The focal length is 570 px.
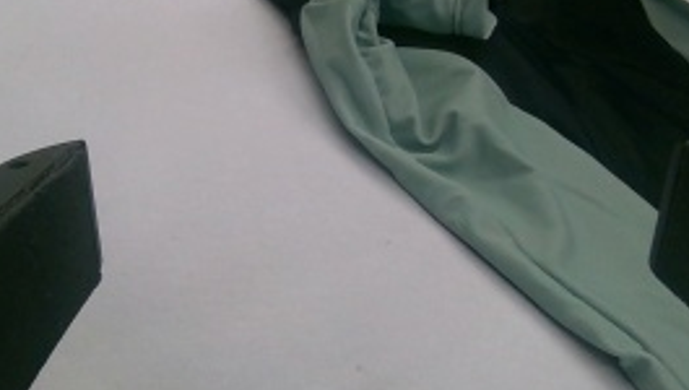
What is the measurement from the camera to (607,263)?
0.677 feet

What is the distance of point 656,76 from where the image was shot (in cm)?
34.9

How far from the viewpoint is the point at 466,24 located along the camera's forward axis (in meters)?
0.26

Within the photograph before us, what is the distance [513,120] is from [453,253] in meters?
0.07

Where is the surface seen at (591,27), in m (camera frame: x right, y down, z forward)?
(0.157, -0.107, 0.359)

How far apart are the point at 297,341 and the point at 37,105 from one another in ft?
0.46

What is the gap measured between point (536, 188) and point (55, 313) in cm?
18.2

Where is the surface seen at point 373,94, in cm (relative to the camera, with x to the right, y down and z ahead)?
(1.2, -4.2, 23.7)

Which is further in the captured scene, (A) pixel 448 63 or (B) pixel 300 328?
(A) pixel 448 63

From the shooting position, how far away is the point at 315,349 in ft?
0.53

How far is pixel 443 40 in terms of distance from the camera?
0.27m

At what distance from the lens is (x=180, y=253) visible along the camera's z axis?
176mm

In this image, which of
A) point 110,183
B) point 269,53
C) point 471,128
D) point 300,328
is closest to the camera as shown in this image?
point 300,328

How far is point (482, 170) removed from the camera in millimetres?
225

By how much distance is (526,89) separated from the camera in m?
0.26

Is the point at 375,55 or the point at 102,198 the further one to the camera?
the point at 375,55

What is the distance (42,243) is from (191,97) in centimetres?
17.7

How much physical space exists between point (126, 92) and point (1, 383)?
187 mm

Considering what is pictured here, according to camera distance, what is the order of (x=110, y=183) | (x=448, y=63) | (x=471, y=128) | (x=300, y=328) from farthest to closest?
(x=448, y=63) > (x=471, y=128) > (x=110, y=183) > (x=300, y=328)

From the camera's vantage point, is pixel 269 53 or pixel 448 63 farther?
pixel 269 53

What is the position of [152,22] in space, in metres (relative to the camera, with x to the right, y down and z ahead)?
(-0.101, -0.090, 0.284)

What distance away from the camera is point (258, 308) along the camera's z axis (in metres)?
0.17

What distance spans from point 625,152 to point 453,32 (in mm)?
96
